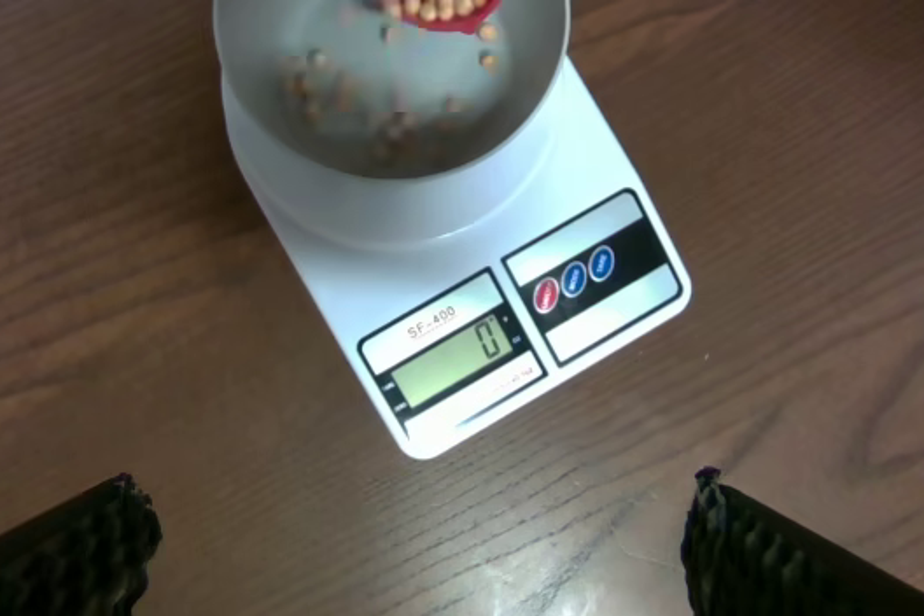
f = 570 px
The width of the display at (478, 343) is 0.8 inches.
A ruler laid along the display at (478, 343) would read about 2.0 inches.
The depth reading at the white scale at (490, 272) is 9.8 inches.
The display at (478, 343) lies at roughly 9.9 inches from the camera.
